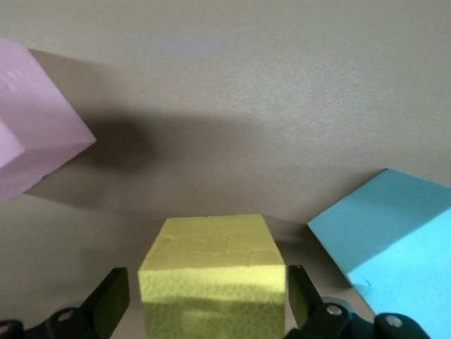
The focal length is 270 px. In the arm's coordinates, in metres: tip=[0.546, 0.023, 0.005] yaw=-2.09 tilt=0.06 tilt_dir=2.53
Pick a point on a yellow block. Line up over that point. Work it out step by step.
Yellow block: pixel (212, 272)
Where the gripper would land: (209, 270)
Gap right in the image ≈ 0.005 m
Gap up in the image ≈ 0.029 m
Image right, in the arm's axes = (cos(yaw), sin(yaw)) = (cos(-2.09), sin(-2.09)) = (-0.496, -0.868)
Image up, in the arm's axes = (-sin(yaw), cos(yaw)) = (0.868, -0.496)
Move = gap right × image right + gap up × image up = 0.005 × (-0.496, -0.868) + 0.029 × (0.868, -0.496) = (0.023, -0.019) m
New position = tip + move = (0.546, 0.023) + (0.023, -0.019) = (0.569, 0.004) m
Length of the move = √(0.023² + (-0.019)²) = 0.030 m
Lined up to begin with (within 0.02 m)? 0.030 ≥ 0.02, so no
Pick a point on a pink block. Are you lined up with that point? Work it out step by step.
Pink block: pixel (43, 132)
Where the gripper would land: (209, 270)
Gap right in the image ≈ -0.070 m
Gap up in the image ≈ 0.084 m
Image right, in the arm's axes = (cos(yaw), sin(yaw)) = (cos(-2.09), sin(-2.09)) = (-0.496, -0.868)
Image up, in the arm's axes = (-sin(yaw), cos(yaw)) = (0.868, -0.496)
Move = gap right × image right + gap up × image up = -0.070 × (-0.496, -0.868) + 0.084 × (0.868, -0.496) = (0.108, 0.019) m
New position = tip + move = (0.546, 0.023) + (0.108, 0.019) = (0.654, 0.042) m
Length of the move = √(0.108² + 0.019²) = 0.110 m
Lined up (within 0.02 m)? 0.110 ≥ 0.02, so no
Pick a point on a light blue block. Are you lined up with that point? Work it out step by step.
Light blue block: pixel (385, 234)
Where the gripper would land: (209, 270)
Gap right in the image ≈ 0.082 m
Gap up in the image ≈ 0.038 m
Image right, in the arm's axes = (cos(yaw), sin(yaw)) = (cos(-2.09), sin(-2.09)) = (-0.496, -0.868)
Image up, in the arm's axes = (-sin(yaw), cos(yaw)) = (0.868, -0.496)
Move = gap right × image right + gap up × image up = 0.082 × (-0.496, -0.868) + 0.038 × (0.868, -0.496) = (-0.008, -0.090) m
New position = tip + move = (0.546, 0.023) + (-0.008, -0.090) = (0.538, -0.067) m
Length of the move = √((-0.008)² + (-0.090)²) = 0.090 m
Lined up (within 0.02 m)? 0.090 ≥ 0.02, so no
